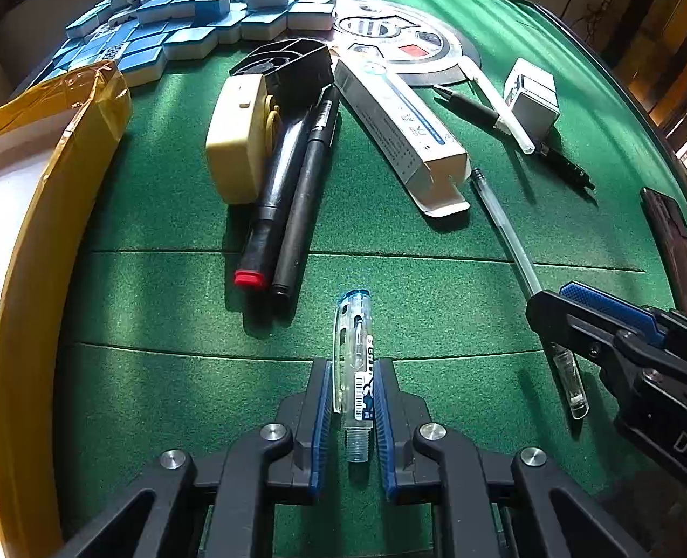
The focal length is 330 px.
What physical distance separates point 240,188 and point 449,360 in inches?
4.74

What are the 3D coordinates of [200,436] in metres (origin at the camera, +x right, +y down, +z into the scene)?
(-0.058, 0.063, 0.114)

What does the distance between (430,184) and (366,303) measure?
0.072m

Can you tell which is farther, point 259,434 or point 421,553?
point 421,553

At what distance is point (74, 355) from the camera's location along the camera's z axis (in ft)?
0.389

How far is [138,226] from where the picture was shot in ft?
0.492

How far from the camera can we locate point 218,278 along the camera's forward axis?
142 mm

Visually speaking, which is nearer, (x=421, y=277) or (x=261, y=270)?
(x=261, y=270)

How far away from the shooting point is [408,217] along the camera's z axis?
165mm

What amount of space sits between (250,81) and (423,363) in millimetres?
152

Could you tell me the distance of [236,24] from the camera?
0.721ft

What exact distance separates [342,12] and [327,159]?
246mm

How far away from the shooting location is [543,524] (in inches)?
1.71

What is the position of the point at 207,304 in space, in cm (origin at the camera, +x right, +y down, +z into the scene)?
(-5.9, 1.1, 13.7)

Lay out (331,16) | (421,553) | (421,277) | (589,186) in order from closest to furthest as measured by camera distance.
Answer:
(421,553), (421,277), (589,186), (331,16)

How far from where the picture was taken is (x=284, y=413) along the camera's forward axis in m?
0.092

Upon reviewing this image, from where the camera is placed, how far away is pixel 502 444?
0.122 meters
